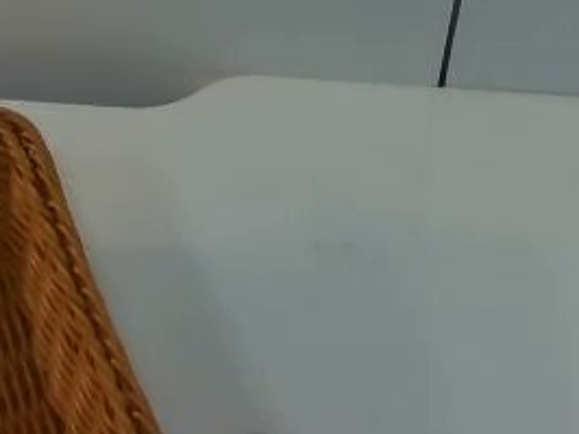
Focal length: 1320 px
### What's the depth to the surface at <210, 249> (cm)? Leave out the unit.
64.7

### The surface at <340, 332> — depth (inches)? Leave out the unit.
24.4

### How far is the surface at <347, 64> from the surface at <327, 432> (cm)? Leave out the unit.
21.7

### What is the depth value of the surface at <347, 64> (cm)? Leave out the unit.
71.0

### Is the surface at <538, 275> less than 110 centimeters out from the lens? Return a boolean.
True

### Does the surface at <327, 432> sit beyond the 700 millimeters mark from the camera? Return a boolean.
False

